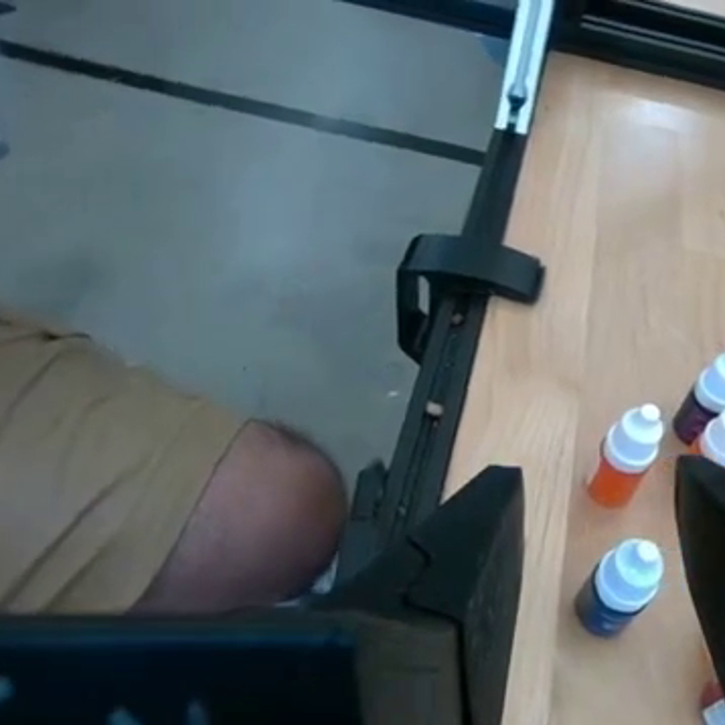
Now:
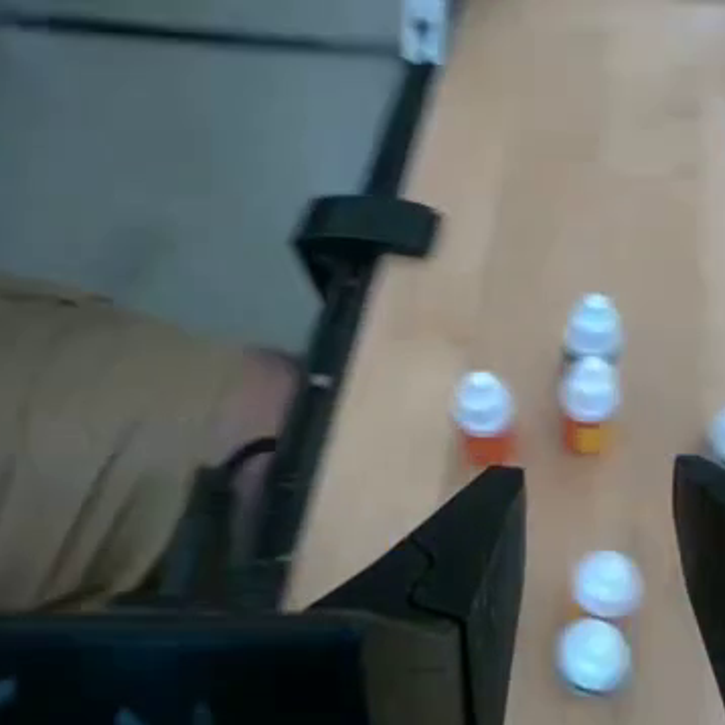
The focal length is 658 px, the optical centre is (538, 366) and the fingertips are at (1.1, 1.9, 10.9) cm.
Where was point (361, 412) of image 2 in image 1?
[479, 443]
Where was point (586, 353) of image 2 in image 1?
[722, 404]
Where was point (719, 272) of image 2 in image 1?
out of view
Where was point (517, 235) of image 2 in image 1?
[615, 296]
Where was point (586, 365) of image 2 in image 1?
out of view
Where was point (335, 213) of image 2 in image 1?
[443, 250]
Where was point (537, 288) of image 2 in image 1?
[640, 346]
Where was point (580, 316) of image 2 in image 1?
[721, 368]
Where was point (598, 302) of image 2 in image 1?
out of view
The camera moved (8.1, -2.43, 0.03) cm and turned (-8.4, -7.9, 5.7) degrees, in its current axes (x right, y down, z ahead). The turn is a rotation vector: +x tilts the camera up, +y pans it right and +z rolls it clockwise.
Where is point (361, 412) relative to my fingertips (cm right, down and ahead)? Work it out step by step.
Match in image 1: (479, 443)
Lens distortion: small
With the camera's turn undone = (479, 443) rotated by (8.4, 7.9, -5.7) degrees = (573, 347)
Disparity in x = 573 − 361 = 212 px
Pixels from centre = 573 − 538 = 35 px
Depth = (focal length × move right − pixels from centre × move ahead) / disparity = (658 × 8.1 − 35 × 0.03) / 212 = (5329.8 − 1.05) / 212 = 5328.75 / 212 = 25.1 cm
Right of the camera = (x − centre x) × depth / focal length = (361 − 538) × 25.1 / 658 = -6.8 cm
Down from the camera = (y − centre y) × depth / focal length = (412 − 366) × 25.1 / 658 = 1.8 cm
From the fingertips = (right, down, depth) − fingertips = (-6.8, 1.8, 25.1) − (1.1, 1.9, 10.9) = (-7.9, -0.1, 14.2) cm
Between the fingers? no
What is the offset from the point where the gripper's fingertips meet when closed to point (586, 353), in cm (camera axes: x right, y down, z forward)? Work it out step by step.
Match in image 1: (722, 404)
Lens distortion: small
With the camera's turn undone = (722, 404) rotated by (8.4, 7.9, -5.7) degrees = (824, 283)
Disparity in x = 824 − 586 = 238 px
Pixels from centre = 824 − 538 = 286 px
Depth = (focal length × move right − pixels from centre × move ahead) / disparity = (658 × 8.1 − 286 × 0.03) / 238 = (5329.8 − 8.58) / 238 = 5321.22 / 238 = 22.4 cm
Right of the camera = (x − centre x) × depth / focal length = (586 − 538) × 22.4 / 658 = 1.6 cm
Down from the camera = (y − centre y) × depth / focal length = (353 − 366) × 22.4 / 658 = -0.4 cm
From the fingertips = (right, down, depth) − fingertips = (1.6, -0.4, 22.4) − (1.1, 1.9, 10.9) = (0.5, -2.3, 11.5) cm
Between the fingers? no
